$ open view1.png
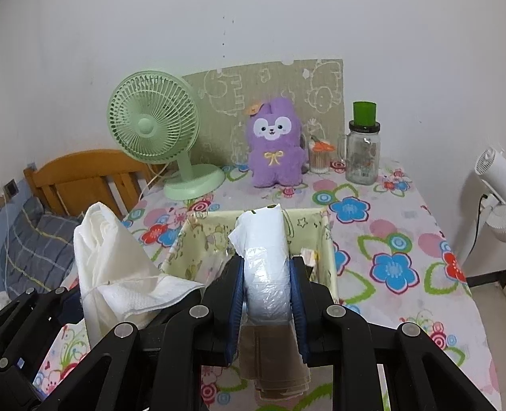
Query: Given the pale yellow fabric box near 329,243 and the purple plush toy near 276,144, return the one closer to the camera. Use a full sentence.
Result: Looking at the pale yellow fabric box near 329,243 and the purple plush toy near 276,144, the camera sits closer to the pale yellow fabric box.
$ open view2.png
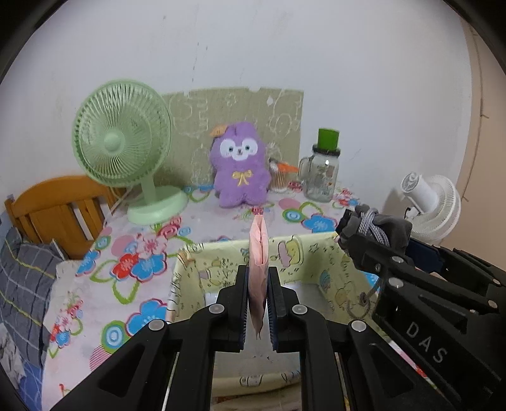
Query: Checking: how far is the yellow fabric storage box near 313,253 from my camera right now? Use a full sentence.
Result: From where the picture was taken, the yellow fabric storage box near 313,253 is about 9.5 inches away.
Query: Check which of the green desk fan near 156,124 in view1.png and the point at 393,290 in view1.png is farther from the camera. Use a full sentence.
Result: Given the green desk fan near 156,124 in view1.png and the point at 393,290 in view1.png, the farther one from the lens is the green desk fan near 156,124 in view1.png.
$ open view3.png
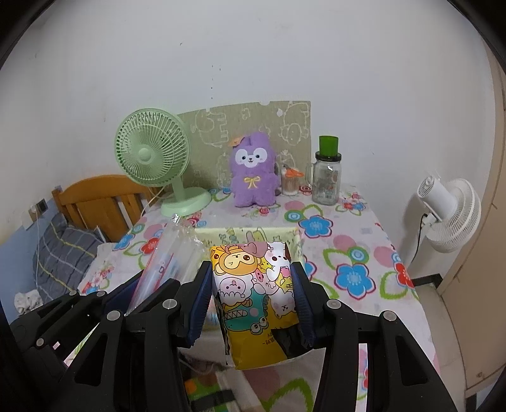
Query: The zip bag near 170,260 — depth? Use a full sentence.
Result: The scene depth at the zip bag near 170,260 is 5.4 inches.
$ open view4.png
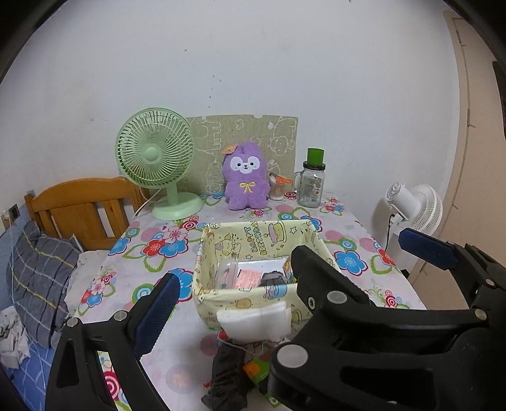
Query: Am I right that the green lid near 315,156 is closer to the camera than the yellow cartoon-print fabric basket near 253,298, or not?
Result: no
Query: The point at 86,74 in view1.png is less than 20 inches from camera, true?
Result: no
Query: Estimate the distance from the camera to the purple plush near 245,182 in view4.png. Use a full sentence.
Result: The purple plush near 245,182 in view4.png is at a depth of 22.7 inches.
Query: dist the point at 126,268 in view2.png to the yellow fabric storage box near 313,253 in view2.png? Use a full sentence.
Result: In the real scene, the point at 126,268 in view2.png and the yellow fabric storage box near 313,253 in view2.png are separated by 12.9 inches, point to point.
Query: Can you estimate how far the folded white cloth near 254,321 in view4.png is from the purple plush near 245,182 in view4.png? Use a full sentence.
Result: The direct distance between the purple plush near 245,182 in view4.png and the folded white cloth near 254,321 in view4.png works out to 17.1 inches.
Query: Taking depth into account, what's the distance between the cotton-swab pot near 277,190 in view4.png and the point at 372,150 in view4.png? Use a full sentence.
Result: A string stretched from the cotton-swab pot near 277,190 in view4.png to the point at 372,150 in view4.png would measure 18.5 inches.
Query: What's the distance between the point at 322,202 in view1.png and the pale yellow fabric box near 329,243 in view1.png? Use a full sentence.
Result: Measured in 3D, the distance from the point at 322,202 in view1.png to the pale yellow fabric box near 329,243 in view1.png is 9.8 inches.
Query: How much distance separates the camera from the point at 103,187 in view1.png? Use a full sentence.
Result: The estimated depth of the point at 103,187 in view1.png from the camera is 33.7 inches.
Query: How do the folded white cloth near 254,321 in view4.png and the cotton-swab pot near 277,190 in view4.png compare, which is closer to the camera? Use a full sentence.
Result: Checking the folded white cloth near 254,321 in view4.png against the cotton-swab pot near 277,190 in view4.png, the one with less depth is the folded white cloth.
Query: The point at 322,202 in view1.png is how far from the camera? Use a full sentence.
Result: The camera sees the point at 322,202 in view1.png at a depth of 19.9 inches.
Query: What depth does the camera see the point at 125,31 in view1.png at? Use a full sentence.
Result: The point at 125,31 in view1.png lies at roughly 21.1 inches from the camera.
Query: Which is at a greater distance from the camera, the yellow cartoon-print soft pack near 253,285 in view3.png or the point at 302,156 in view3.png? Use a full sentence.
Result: Of the yellow cartoon-print soft pack near 253,285 in view3.png and the point at 302,156 in view3.png, the camera is farther from the point at 302,156 in view3.png.
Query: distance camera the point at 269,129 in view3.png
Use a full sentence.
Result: The image puts the point at 269,129 in view3.png at a depth of 22.4 inches.
